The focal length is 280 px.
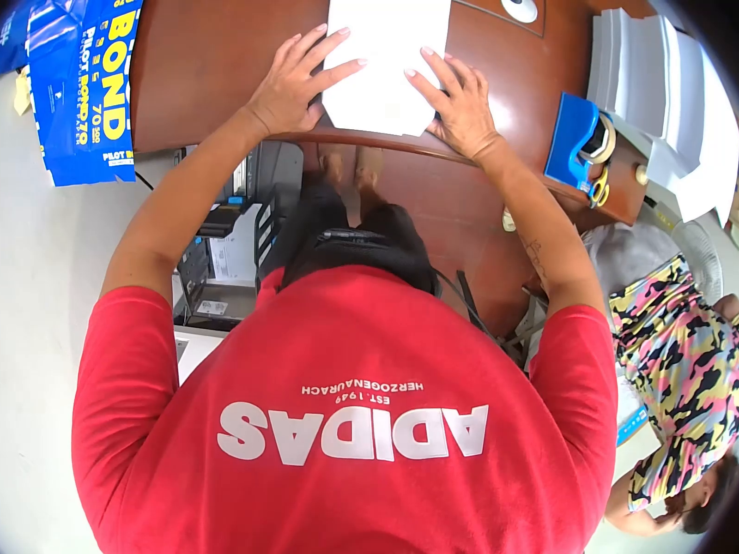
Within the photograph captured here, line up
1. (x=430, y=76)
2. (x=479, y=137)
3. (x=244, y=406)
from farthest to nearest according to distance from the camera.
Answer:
(x=479, y=137) > (x=430, y=76) > (x=244, y=406)

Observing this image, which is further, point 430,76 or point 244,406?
point 430,76

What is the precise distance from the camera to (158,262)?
0.212 meters

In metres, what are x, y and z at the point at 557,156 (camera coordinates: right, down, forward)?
(0.317, -0.204, 0.364)

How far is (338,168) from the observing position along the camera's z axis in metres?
1.019

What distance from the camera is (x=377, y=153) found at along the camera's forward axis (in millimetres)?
1088

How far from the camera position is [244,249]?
85.8 centimetres

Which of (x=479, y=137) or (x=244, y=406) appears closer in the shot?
(x=244, y=406)

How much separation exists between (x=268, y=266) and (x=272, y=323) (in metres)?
0.272

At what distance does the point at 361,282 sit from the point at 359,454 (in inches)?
7.68

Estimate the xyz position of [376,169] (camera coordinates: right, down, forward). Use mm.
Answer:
(35, -450, 1132)

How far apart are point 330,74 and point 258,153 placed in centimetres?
54.6

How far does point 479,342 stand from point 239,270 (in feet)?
2.781

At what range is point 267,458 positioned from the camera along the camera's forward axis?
14.1cm

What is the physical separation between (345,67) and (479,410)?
0.367 m

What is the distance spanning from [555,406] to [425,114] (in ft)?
1.143

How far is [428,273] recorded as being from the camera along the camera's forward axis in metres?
0.403

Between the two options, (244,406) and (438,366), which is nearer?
(244,406)

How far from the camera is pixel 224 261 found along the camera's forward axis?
868mm

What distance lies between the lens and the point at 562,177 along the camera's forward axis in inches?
14.29

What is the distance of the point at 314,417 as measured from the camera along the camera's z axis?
0.569 ft

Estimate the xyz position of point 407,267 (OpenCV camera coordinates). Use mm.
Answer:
(51, -13, 382)

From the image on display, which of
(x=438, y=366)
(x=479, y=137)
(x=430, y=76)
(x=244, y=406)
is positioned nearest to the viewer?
(x=244, y=406)
